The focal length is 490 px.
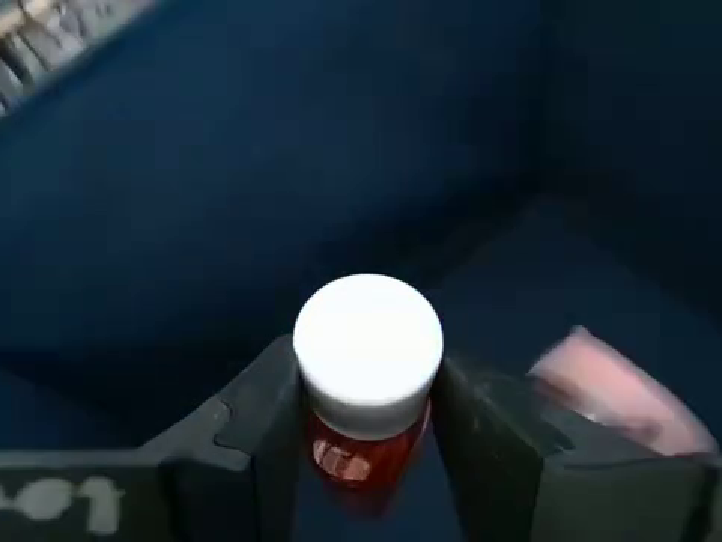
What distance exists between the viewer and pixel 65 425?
0.234 metres

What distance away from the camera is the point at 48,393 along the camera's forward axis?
240 millimetres

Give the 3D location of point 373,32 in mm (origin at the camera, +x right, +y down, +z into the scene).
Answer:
(7, -131, 269)

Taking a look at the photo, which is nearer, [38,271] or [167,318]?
[38,271]

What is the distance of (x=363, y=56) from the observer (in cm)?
27.4

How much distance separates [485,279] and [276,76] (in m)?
0.221

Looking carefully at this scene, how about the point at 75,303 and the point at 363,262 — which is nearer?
the point at 75,303

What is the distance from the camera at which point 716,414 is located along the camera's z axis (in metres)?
0.291

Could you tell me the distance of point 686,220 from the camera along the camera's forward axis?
0.995 feet

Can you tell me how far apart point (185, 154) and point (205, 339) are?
0.116 metres

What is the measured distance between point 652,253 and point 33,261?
0.364 meters

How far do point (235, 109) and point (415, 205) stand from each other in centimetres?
15.4

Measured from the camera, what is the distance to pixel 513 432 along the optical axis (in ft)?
0.222

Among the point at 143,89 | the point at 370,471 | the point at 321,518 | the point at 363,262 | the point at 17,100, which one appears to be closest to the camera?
the point at 370,471

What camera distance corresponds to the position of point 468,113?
1.097 feet

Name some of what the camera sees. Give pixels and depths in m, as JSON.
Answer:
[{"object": "red bottle", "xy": [366, 375], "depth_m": 0.092}]

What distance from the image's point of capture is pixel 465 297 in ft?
1.244

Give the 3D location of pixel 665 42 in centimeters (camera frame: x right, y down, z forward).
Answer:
(15.3, -11.5, 25.6)
